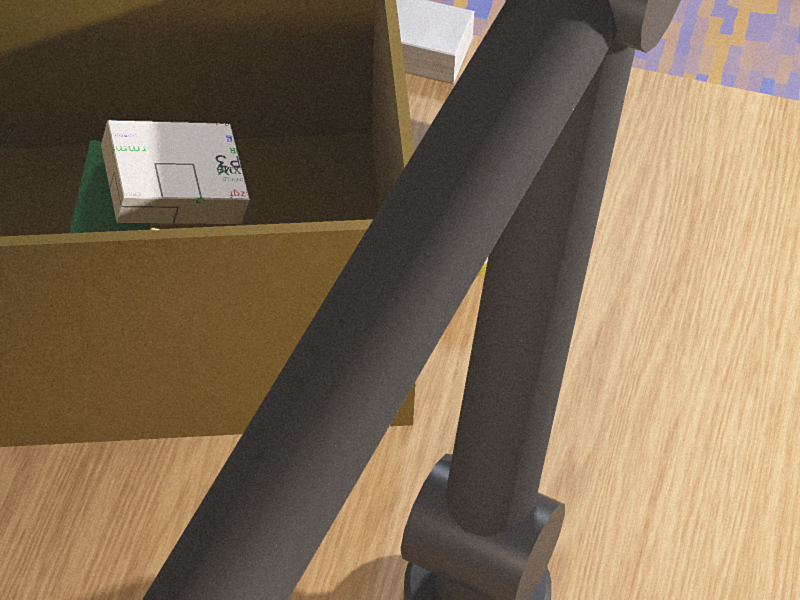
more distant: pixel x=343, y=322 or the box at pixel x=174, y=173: The box at pixel x=174, y=173
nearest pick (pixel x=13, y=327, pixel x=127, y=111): Pixel x=13, y=327
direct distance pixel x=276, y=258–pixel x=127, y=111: 35cm
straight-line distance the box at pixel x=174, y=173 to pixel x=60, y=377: 16cm
